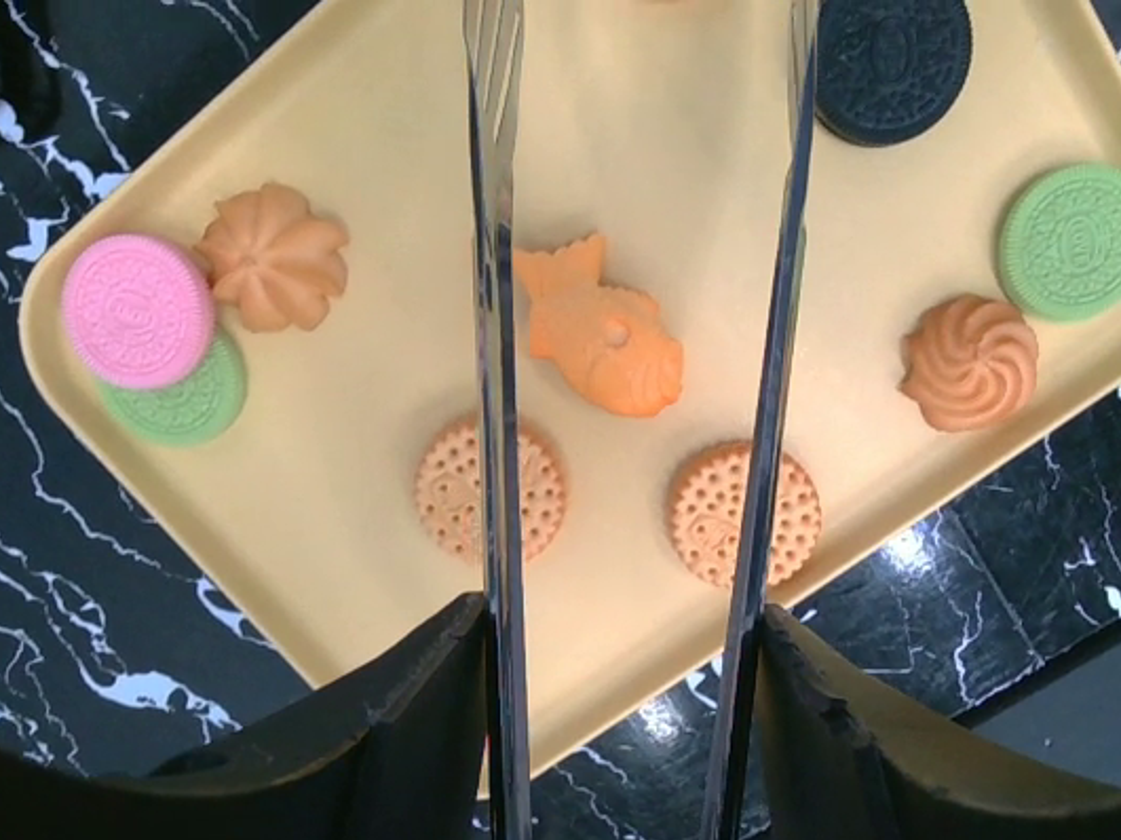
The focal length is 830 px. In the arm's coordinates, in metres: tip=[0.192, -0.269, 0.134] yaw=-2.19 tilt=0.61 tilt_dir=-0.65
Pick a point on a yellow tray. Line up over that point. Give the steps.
Yellow tray: at (653, 125)
Going straight down, the gripper lands at: (620, 479)
Gap right in the image ~ 0.009 m
Gap up in the image ~ 0.107 m
Image right, in the arm's axes = (cos(yaw), sin(yaw)) = (cos(-2.19), sin(-2.19)) = (-0.580, -0.814)
Image up, in the arm's axes = (-sin(yaw), cos(yaw)) = (0.814, -0.580)
Move = gap right * image right + gap up * image up = 0.009 * (-0.580, -0.814) + 0.107 * (0.814, -0.580) = (0.082, -0.069) m
New position = tip + move = (0.192, -0.269) + (0.082, -0.069) = (0.274, -0.338) m
Length of the move = sqrt(0.082**2 + (-0.069)**2) = 0.107 m
Already lined up (within 0.02 m)? 0.107 >= 0.02, so no
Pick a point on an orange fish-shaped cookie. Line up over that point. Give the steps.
Orange fish-shaped cookie: at (600, 332)
Going straight down, the gripper lands at: (620, 479)
Gap right in the image ~ -0.006 m
Gap up in the image ~ 0.047 m
Image right, in the arm's axes = (cos(yaw), sin(yaw)) = (cos(-2.19), sin(-2.19)) = (-0.580, -0.814)
Image up, in the arm's axes = (-sin(yaw), cos(yaw)) = (0.814, -0.580)
Move = gap right * image right + gap up * image up = -0.006 * (-0.580, -0.814) + 0.047 * (0.814, -0.580) = (0.042, -0.022) m
New position = tip + move = (0.192, -0.269) + (0.042, -0.022) = (0.234, -0.291) m
Length of the move = sqrt(0.042**2 + (-0.022)**2) = 0.047 m
Already lined up (within 0.02 m)? 0.047 >= 0.02, so no
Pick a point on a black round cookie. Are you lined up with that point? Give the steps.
Black round cookie: at (891, 53)
Going straight down, the gripper lands at: (620, 479)
Gap right in the image ~ 0.073 m
Gap up in the image ~ 0.123 m
Image right, in the arm's axes = (cos(yaw), sin(yaw)) = (cos(-2.19), sin(-2.19)) = (-0.580, -0.814)
Image up, in the arm's axes = (-sin(yaw), cos(yaw)) = (0.814, -0.580)
Move = gap right * image right + gap up * image up = 0.073 * (-0.580, -0.814) + 0.123 * (0.814, -0.580) = (0.058, -0.131) m
New position = tip + move = (0.192, -0.269) + (0.058, -0.131) = (0.250, -0.400) m
Length of the move = sqrt(0.058**2 + (-0.131)**2) = 0.143 m
Lined up (within 0.02 m)? 0.143 >= 0.02, so no
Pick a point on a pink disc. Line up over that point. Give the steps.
Pink disc: at (136, 296)
Going straight down, the gripper lands at: (620, 479)
Gap right in the image ~ -0.141 m
Gap up in the image ~ 0.057 m
Image right, in the arm's axes = (cos(yaw), sin(yaw)) = (cos(-2.19), sin(-2.19)) = (-0.580, -0.814)
Image up, in the arm's axes = (-sin(yaw), cos(yaw)) = (0.814, -0.580)
Move = gap right * image right + gap up * image up = -0.141 * (-0.580, -0.814) + 0.057 * (0.814, -0.580) = (0.128, 0.082) m
New position = tip + move = (0.192, -0.269) + (0.128, 0.082) = (0.320, -0.187) m
Length of the move = sqrt(0.128**2 + 0.082**2) = 0.152 m
Already lined up (within 0.02 m)? 0.152 >= 0.02, so no
